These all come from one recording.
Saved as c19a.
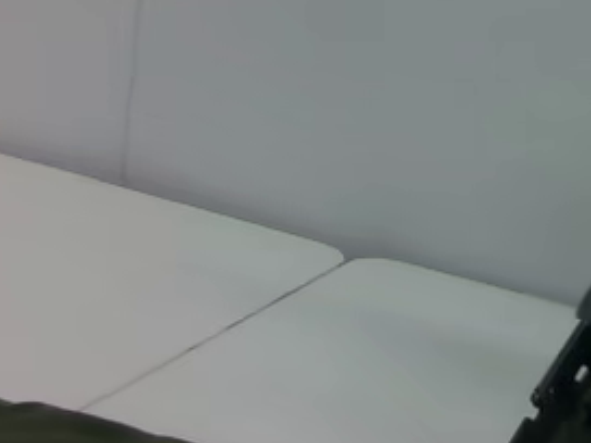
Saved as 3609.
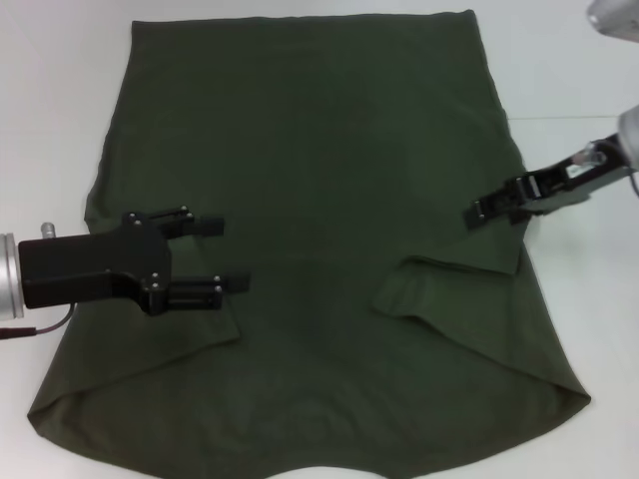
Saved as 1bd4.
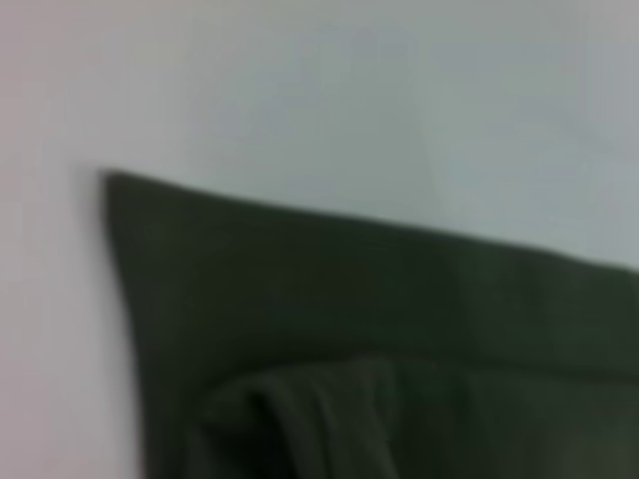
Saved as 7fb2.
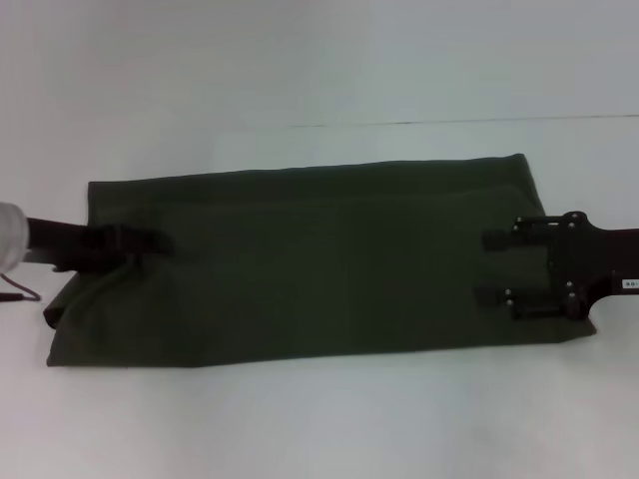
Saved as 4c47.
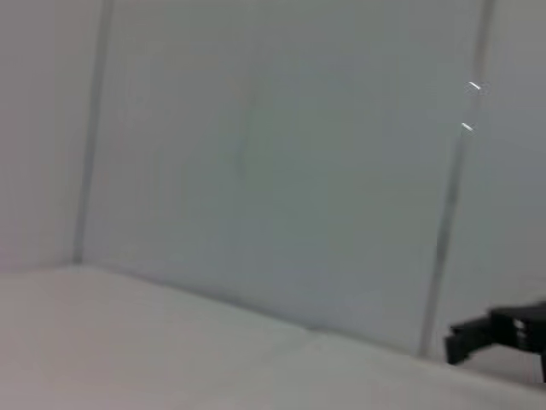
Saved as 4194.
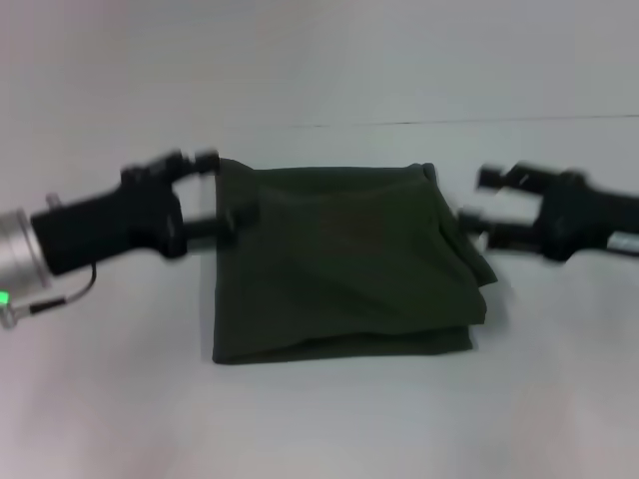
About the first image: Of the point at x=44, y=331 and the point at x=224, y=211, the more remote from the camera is the point at x=224, y=211.
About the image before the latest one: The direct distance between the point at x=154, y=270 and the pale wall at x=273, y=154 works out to 344 mm.
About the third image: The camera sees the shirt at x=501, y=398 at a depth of 269 mm.
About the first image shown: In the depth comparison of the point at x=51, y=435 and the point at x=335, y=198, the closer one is the point at x=51, y=435.
